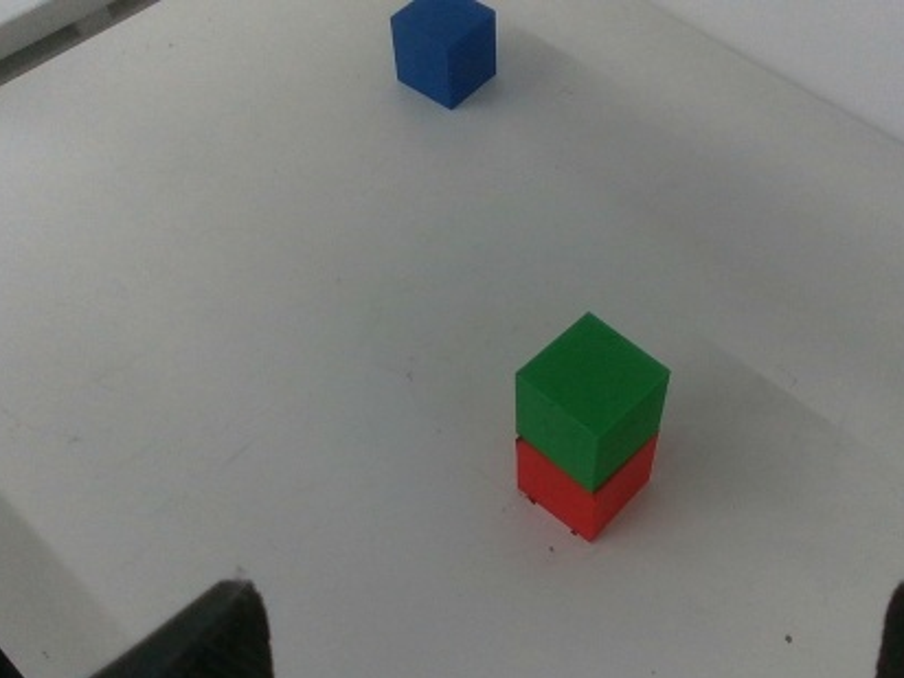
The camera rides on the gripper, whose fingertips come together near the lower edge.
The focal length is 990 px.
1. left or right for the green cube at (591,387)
right
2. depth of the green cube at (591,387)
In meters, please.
roughly 0.426 m
